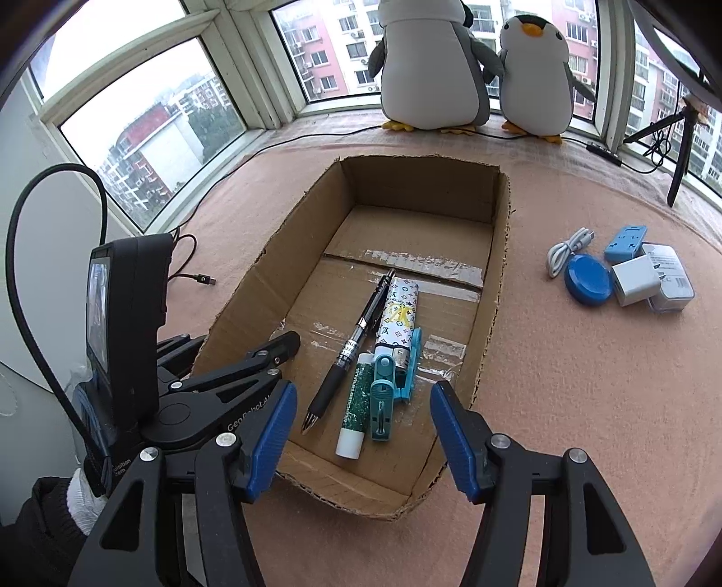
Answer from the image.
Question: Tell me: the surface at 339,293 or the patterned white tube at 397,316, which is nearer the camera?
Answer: the patterned white tube at 397,316

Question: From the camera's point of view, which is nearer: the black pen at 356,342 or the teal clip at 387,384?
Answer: the teal clip

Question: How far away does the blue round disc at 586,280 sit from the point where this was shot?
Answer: 180 millimeters

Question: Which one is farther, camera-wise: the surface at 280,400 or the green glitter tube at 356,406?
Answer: the green glitter tube at 356,406

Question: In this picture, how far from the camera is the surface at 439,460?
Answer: 125 millimeters

